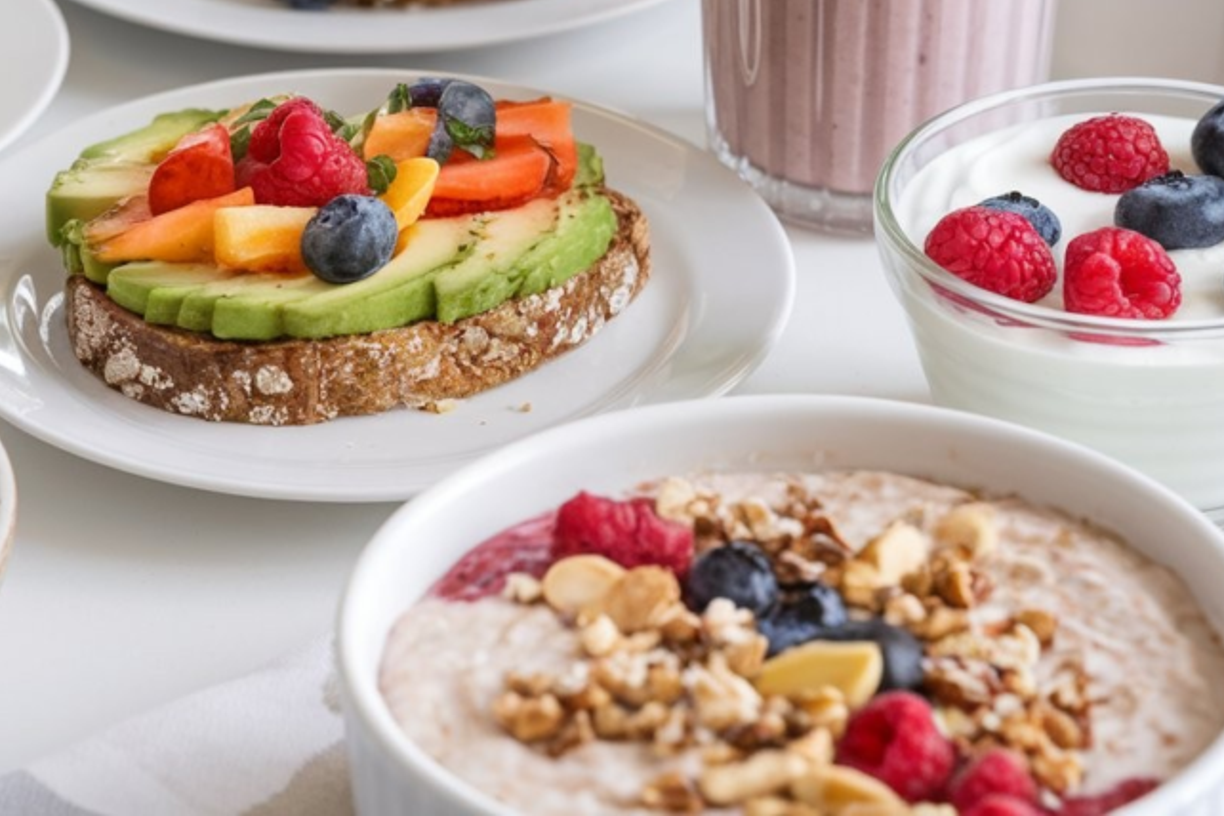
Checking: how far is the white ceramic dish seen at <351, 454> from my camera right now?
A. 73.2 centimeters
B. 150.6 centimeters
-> A
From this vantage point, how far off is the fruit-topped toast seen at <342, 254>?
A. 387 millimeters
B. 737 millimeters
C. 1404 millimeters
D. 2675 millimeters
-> B
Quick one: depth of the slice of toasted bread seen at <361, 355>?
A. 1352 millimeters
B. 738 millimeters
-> B
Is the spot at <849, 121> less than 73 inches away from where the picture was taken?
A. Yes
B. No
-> A
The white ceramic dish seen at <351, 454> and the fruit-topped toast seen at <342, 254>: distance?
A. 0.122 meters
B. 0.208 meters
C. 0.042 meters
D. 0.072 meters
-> C
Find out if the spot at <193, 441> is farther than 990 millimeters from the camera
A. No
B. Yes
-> A
